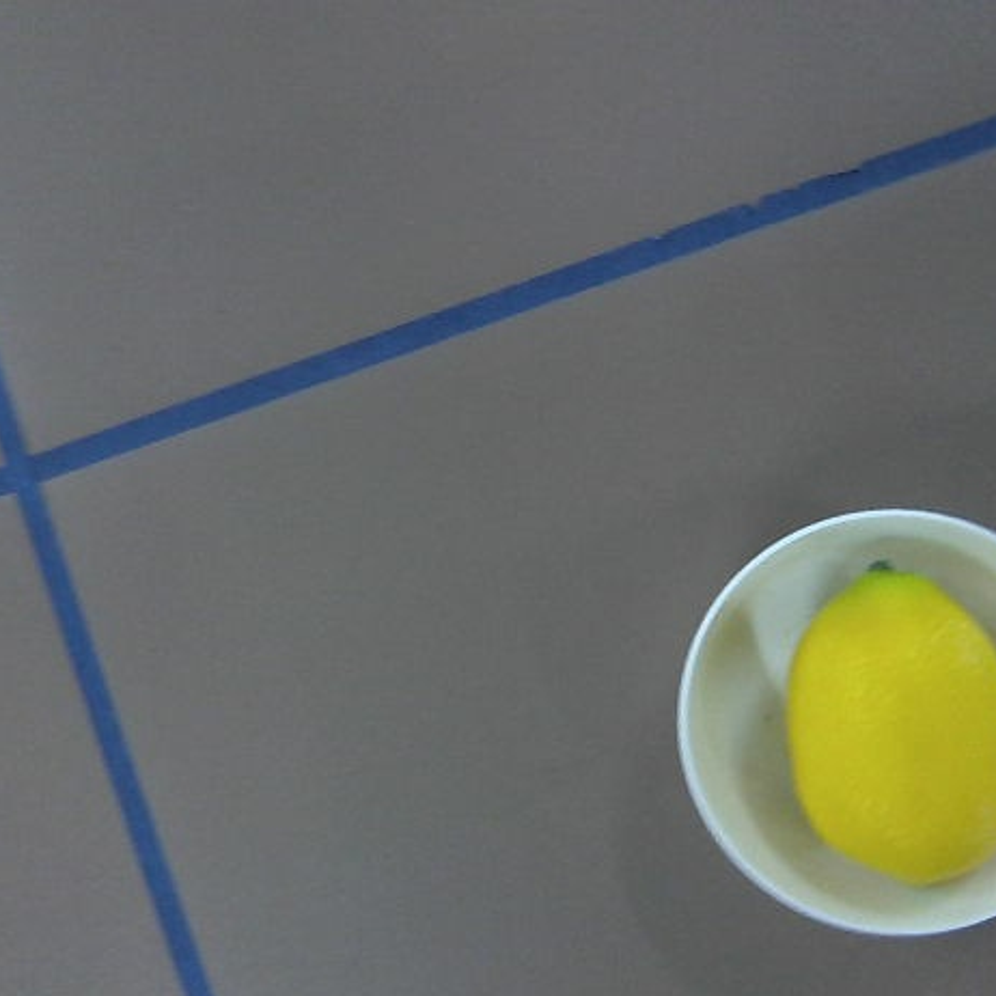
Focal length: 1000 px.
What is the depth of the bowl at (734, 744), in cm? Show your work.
Actual span ≈ 12.1 cm
Edge pixels: (898, 509), (898, 934)
Span in the image = 934 − 509 = 425 px
Distance = focal length × actual span / span in the image = 1000 × 12.1 / 425 = 28.5 cm
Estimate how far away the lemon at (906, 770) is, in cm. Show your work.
Actual span ≈ 9.0 cm
Edge pixels: (881, 563), (921, 884)
Span in the image = √((921 − 881)² + (884 − 563)²) = 323 px
Distance = focal length × actual span / span in the image = 1000 × 9.0 / 323 = 27.9 cm
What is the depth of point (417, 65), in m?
0.34
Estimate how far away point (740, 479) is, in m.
0.33
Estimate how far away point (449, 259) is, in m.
0.34
